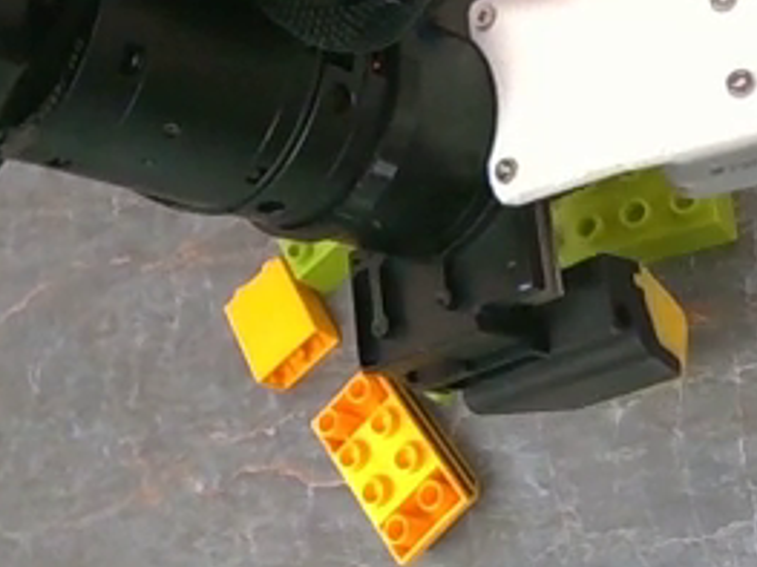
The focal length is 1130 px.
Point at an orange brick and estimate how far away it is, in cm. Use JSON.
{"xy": [392, 464], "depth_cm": 36.3}
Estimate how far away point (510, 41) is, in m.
0.25
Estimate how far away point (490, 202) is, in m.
0.26
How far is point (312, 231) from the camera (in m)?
0.25
